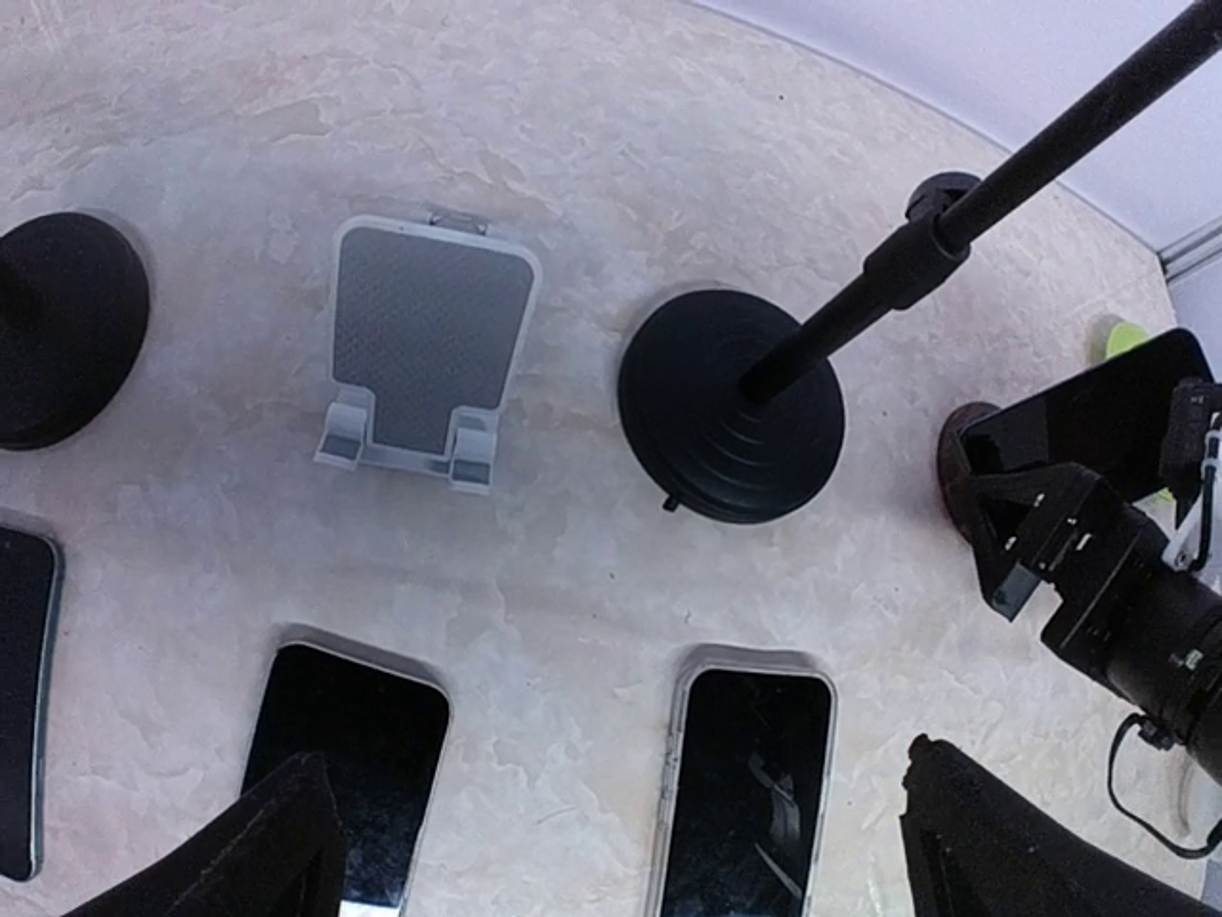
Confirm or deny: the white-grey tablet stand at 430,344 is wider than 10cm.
Nope

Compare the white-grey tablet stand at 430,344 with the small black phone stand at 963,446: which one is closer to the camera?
The white-grey tablet stand, I think.

